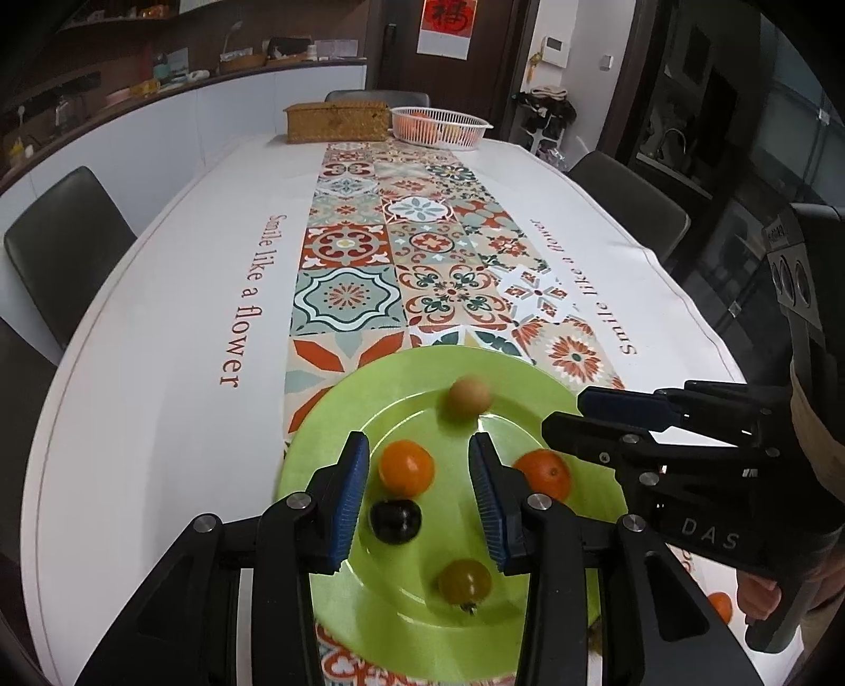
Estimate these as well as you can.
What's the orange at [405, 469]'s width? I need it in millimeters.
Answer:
30
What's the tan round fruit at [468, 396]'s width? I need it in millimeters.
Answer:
28
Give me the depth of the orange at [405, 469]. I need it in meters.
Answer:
0.16
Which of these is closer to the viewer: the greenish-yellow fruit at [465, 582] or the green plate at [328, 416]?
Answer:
greenish-yellow fruit
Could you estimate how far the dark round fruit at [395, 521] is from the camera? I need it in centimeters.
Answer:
15
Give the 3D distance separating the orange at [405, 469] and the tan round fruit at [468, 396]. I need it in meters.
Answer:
0.07
